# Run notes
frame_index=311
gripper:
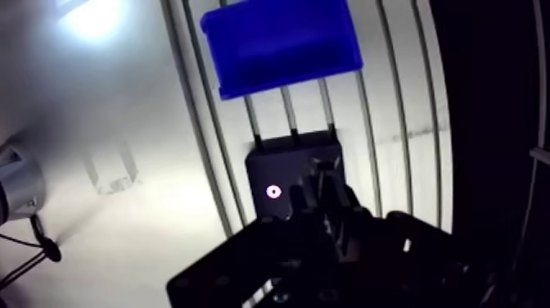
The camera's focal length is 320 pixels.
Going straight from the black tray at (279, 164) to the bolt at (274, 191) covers 0.045 m.
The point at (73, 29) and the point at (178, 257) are 0.400 m apart.
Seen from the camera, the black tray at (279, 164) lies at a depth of 0.411 m.
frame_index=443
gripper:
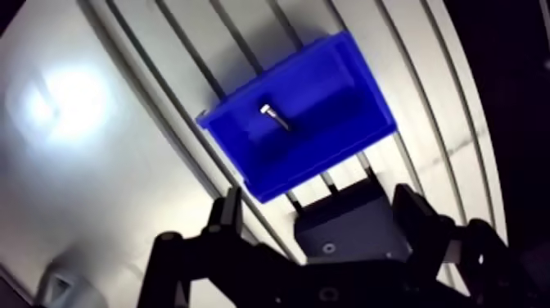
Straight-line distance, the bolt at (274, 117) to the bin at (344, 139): 0.078 m.
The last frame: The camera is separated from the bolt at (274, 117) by 0.333 m.
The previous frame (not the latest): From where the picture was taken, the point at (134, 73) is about 0.401 m away.
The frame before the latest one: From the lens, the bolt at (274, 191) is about 0.432 m away.
